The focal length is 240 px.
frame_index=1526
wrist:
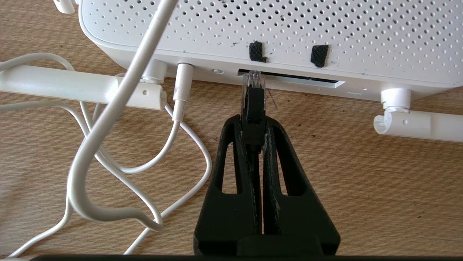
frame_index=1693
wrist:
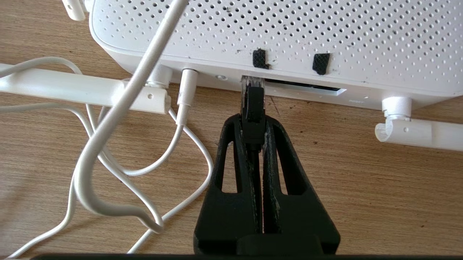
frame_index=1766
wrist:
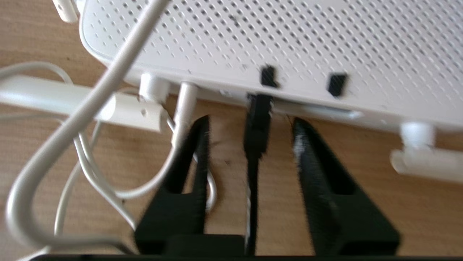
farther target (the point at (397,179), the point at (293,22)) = The point at (397,179).
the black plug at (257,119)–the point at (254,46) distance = 4 cm.
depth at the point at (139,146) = 15 cm.
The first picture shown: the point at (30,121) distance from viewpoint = 16 cm.
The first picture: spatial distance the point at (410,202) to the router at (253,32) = 16 cm.
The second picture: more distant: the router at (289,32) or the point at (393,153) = The point at (393,153).
